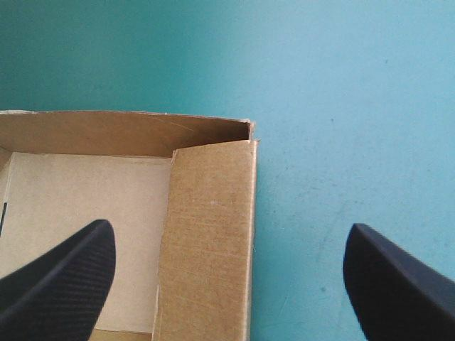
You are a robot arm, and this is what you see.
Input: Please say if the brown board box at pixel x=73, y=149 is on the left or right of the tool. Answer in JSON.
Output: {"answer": "left"}
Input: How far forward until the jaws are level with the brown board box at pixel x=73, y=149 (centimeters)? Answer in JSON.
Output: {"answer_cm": 25.3}
